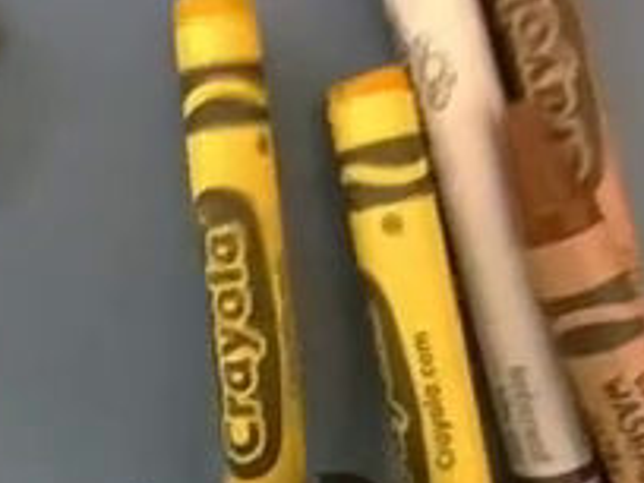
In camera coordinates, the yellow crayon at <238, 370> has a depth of 10.2 cm.
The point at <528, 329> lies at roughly 10.9 cm from the camera.
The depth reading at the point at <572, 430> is 11.0 cm.
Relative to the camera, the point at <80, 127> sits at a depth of 10.7 cm.
